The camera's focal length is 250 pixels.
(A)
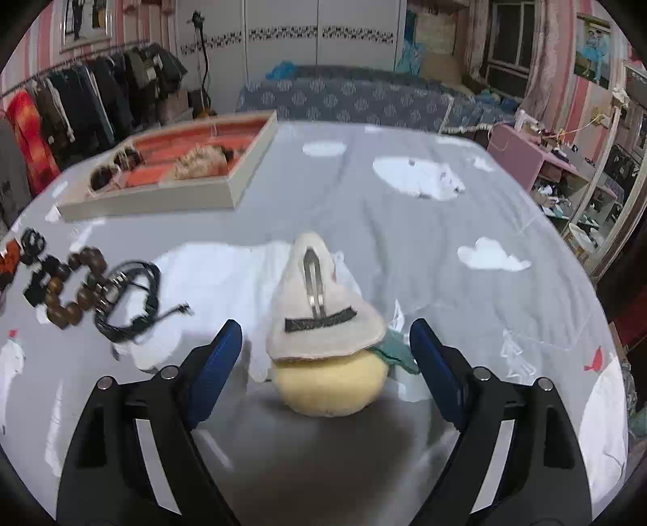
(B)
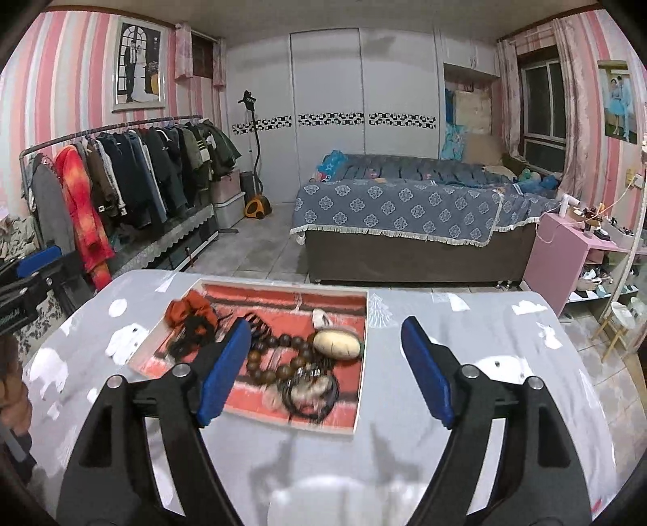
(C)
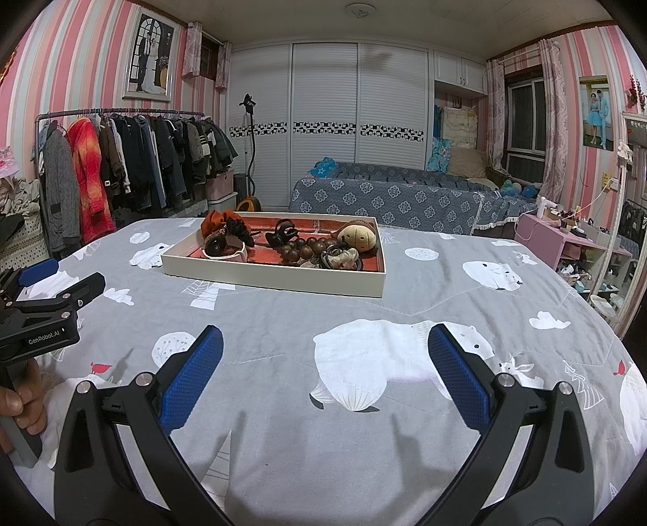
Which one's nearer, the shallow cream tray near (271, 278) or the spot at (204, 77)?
Going with the shallow cream tray near (271, 278).
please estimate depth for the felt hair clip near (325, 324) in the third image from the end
Somewhere near 10.3cm.
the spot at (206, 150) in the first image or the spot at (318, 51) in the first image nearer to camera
The spot at (206, 150) in the first image, by the look of it.
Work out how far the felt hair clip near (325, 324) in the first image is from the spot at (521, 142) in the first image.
It's about 165.4cm.
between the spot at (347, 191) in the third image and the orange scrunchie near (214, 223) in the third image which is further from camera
My answer is the spot at (347, 191) in the third image.
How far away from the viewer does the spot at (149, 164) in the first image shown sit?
That's 31.9cm.
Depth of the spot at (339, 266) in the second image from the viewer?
Maybe 162.3cm.
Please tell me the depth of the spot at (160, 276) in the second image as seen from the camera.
I'd say 52.6cm.
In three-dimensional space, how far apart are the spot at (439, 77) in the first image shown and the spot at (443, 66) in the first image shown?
They're about 18.7cm apart.
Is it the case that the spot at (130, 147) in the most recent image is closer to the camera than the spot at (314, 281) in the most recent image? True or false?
false
